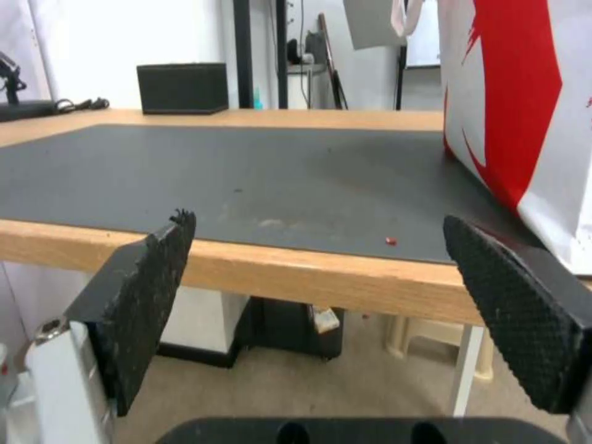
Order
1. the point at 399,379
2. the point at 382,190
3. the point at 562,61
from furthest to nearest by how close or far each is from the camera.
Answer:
1. the point at 399,379
2. the point at 382,190
3. the point at 562,61

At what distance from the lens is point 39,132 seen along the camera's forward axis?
67.8 cm

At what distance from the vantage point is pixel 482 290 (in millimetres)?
103

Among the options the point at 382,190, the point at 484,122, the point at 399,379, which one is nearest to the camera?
the point at 484,122

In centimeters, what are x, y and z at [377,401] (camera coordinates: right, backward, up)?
(28.4, -105.7, -47.7)

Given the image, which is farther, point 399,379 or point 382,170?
point 399,379

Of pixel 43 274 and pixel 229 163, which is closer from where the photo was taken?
pixel 229 163

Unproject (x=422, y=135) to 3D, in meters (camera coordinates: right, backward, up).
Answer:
(0.232, -0.557, 0.120)

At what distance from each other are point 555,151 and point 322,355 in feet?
3.536

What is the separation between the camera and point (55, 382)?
6.3 cm

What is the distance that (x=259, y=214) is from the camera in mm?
306

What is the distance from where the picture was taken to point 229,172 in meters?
0.405

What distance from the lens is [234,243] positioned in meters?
0.269

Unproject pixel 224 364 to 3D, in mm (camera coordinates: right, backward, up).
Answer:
(-287, -1193, -425)

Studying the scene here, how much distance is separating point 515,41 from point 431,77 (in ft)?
9.568

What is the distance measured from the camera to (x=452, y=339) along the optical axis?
1214 mm

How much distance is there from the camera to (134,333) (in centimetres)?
8.2

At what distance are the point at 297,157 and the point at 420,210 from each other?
20.4 cm

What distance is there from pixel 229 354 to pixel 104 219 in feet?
3.188

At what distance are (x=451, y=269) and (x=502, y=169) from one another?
8.1 centimetres

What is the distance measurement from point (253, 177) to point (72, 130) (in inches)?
22.20

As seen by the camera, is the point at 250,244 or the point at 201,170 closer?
the point at 250,244

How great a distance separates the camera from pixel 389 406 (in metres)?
1.044
